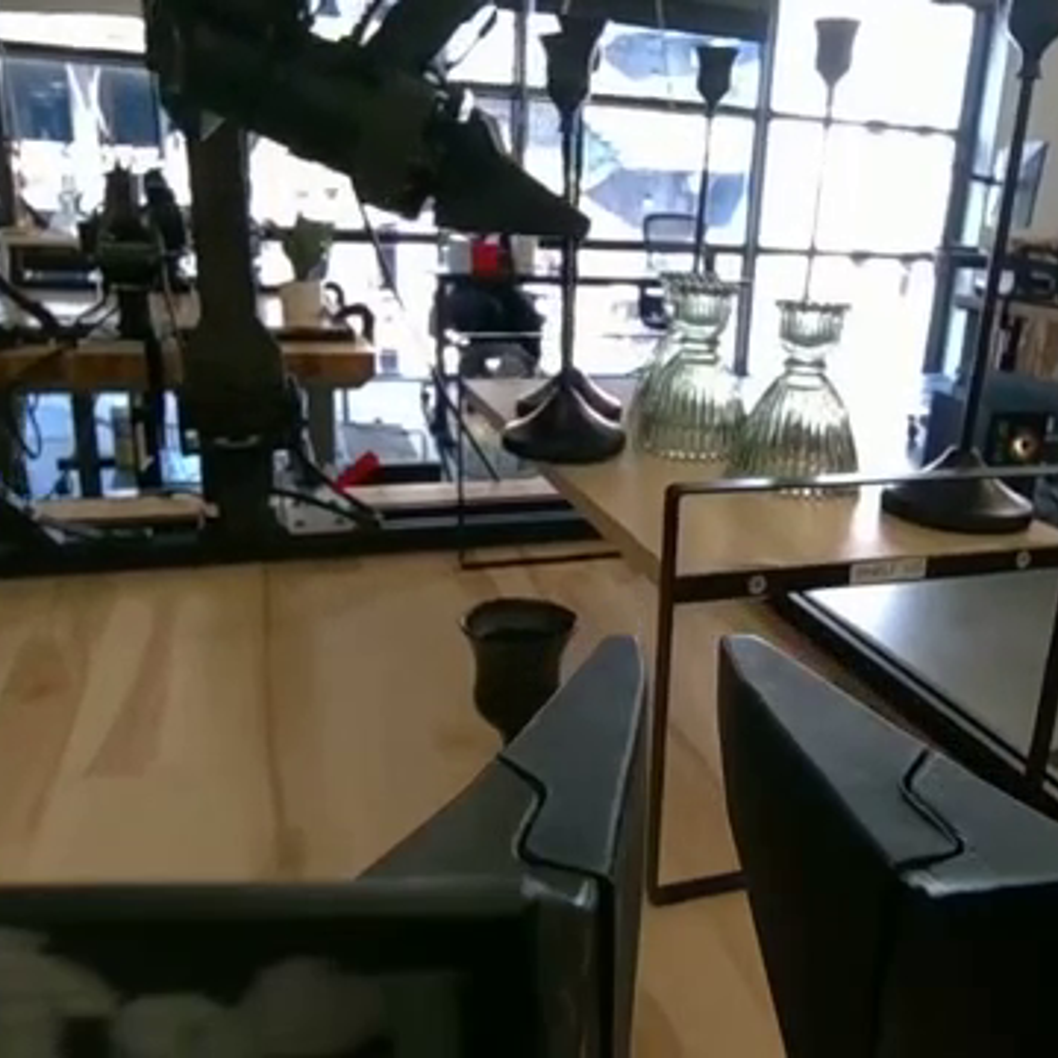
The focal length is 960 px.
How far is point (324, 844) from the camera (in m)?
0.42
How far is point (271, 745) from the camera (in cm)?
49.6
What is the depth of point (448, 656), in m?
0.60
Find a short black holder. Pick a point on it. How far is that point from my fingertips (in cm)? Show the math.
Where the fingertips would meet: at (702, 686), depth ≈ 10.9 cm
Short black holder: at (518, 630), depth ≈ 26.4 cm
Forward = object depth − fingertip depth = 26.4 − 10.9 = 15.5 cm
Right of the fingertips ≈ -3.5 cm
Down from the fingertips ≈ 1.1 cm
Distance = √(forward² + right² + down²) = √(15.5² + (-3.5)² + 1.1²) = 15.9 cm
